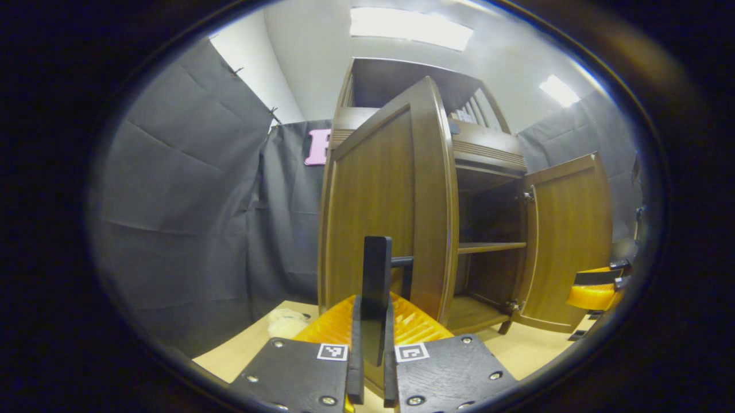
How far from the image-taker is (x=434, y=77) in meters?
0.173

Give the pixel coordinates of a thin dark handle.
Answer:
(376, 269)

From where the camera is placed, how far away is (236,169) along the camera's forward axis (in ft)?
0.522

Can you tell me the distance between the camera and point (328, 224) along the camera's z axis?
14.8 centimetres

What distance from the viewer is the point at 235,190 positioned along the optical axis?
0.156 metres

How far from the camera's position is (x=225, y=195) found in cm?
15.3

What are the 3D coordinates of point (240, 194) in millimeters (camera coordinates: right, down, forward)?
(-130, -17, 157)

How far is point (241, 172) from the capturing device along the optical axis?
16.0cm

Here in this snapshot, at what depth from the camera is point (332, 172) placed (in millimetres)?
152

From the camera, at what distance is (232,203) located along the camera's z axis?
15.4 cm
